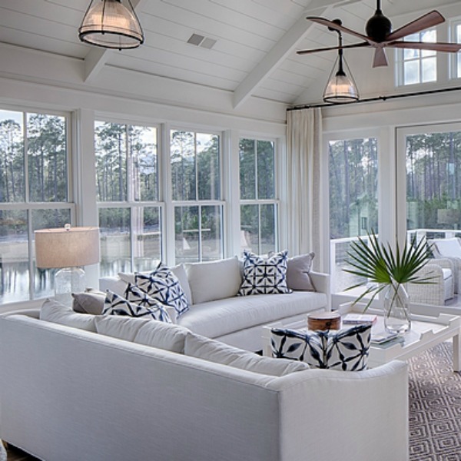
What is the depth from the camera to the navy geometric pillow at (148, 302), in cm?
331.2
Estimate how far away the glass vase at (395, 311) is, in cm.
389.1
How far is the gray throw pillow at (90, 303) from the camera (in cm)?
308.2
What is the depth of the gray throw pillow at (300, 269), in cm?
535.2
